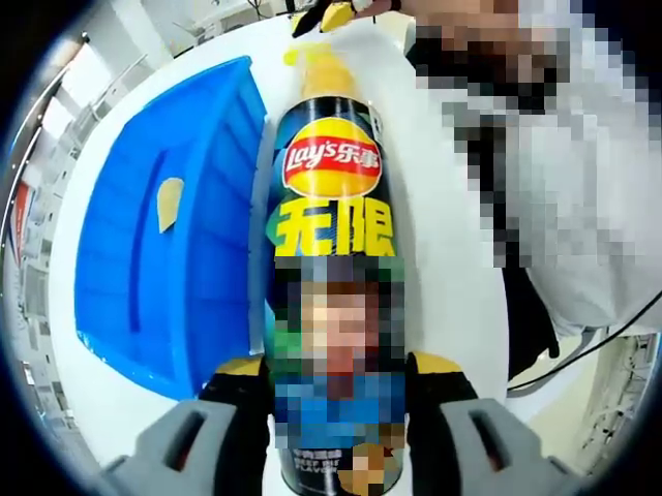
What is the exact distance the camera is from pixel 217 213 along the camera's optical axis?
0.10 m

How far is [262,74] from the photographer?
0.21 meters

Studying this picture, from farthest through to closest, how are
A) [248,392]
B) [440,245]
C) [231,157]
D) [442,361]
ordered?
[440,245] → [231,157] → [442,361] → [248,392]

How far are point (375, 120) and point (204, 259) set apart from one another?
11.3 centimetres

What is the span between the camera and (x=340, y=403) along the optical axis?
0.06 metres

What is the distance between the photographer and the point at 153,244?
0.495 feet

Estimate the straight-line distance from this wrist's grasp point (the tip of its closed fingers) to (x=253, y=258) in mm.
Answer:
76

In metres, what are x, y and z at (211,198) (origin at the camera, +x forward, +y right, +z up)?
(0.094, -0.063, 0.026)

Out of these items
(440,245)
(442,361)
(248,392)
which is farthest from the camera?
(440,245)

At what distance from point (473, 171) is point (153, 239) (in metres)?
0.30

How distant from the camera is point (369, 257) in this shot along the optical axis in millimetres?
77

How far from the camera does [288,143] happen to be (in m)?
0.09

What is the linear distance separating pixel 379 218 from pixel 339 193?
0.71 inches

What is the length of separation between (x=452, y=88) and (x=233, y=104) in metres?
0.24

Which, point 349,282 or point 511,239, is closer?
point 349,282

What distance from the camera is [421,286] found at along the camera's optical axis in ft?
0.44

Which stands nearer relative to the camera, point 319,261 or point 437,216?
point 319,261

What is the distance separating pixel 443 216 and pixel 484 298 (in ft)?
0.22

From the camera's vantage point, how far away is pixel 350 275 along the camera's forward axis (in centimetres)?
7.3

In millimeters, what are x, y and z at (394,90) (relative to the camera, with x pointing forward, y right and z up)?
(179, 60, 172)

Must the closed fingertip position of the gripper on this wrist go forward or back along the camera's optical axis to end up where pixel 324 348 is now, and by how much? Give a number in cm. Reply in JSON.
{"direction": "back", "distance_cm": 5.6}

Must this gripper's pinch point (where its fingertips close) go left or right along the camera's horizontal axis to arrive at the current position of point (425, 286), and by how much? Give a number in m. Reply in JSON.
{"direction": "right", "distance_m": 0.060}

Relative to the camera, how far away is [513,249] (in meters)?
0.13

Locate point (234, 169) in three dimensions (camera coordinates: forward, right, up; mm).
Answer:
(121, -66, 52)

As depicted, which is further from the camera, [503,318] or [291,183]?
[503,318]

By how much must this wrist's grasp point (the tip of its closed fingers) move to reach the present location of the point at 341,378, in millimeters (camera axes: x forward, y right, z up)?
(-59, 4, 7)
